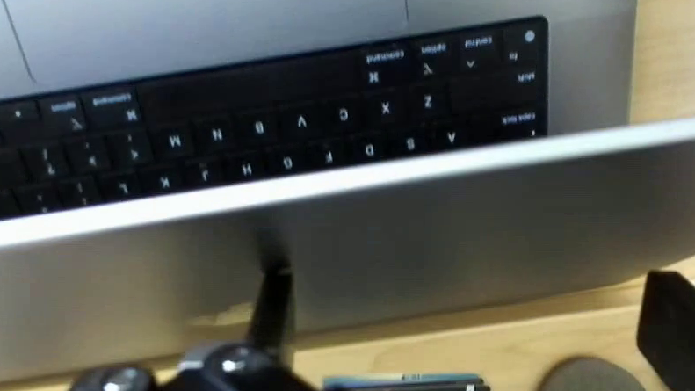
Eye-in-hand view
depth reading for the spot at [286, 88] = 274 mm
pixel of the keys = [251, 129]
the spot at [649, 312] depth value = 155 mm
